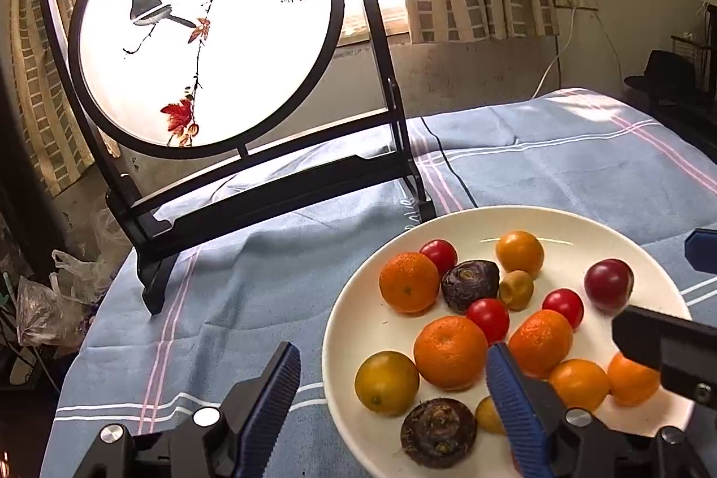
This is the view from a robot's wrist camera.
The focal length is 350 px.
Question: Turning the picture 90 degrees clockwise into portrait, which half would hold the dull yellow-orange round citrus fruit located at (581, 383), the top or bottom?
Answer: bottom

Question: If the smaller bright orange mandarin located at (407, 279) were pushed sideways until it fit snugly against the dull yellow-orange round citrus fruit located at (581, 383), which way would it travel in the photo, left or right?
Answer: right

Question: If the dull yellow-orange round citrus fruit located at (581, 383) were moved to exactly where the smaller bright orange mandarin located at (407, 279) is, would it look smaller in the photo?
Answer: yes

Question: If rows were numbered upward starting from the bottom edge, which of the smaller bright orange mandarin located at (407, 279) or the dull yellow-orange round citrus fruit located at (581, 383) would be in a higher-numbered row?
Answer: the smaller bright orange mandarin

